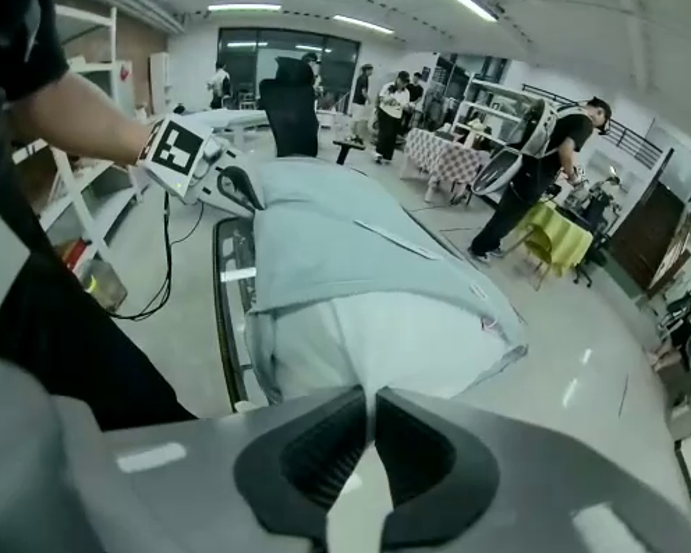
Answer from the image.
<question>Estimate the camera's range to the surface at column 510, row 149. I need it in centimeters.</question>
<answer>Around 111.7 cm.</answer>
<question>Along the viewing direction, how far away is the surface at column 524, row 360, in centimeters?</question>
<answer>104.1 cm from the camera.</answer>
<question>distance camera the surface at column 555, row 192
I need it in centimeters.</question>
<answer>Its depth is about 104.7 cm.</answer>
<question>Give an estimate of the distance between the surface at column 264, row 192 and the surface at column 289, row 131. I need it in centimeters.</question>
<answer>Roughly 110.9 cm.</answer>
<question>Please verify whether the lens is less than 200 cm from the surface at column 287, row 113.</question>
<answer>Yes.</answer>
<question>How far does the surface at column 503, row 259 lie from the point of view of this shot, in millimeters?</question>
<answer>Approximately 1821 mm.</answer>
